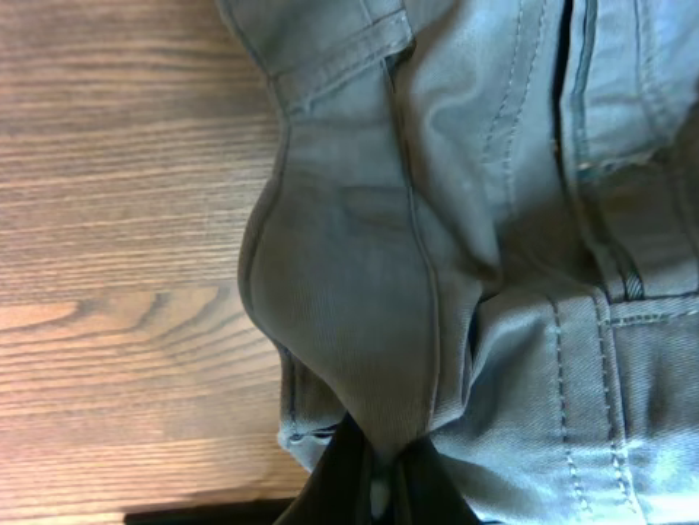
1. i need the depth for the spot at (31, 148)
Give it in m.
0.193 m
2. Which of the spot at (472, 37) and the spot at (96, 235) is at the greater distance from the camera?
the spot at (96, 235)
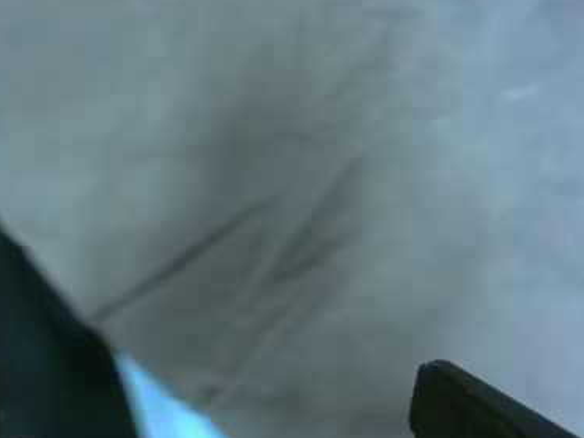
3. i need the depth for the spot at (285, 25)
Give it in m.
0.182 m
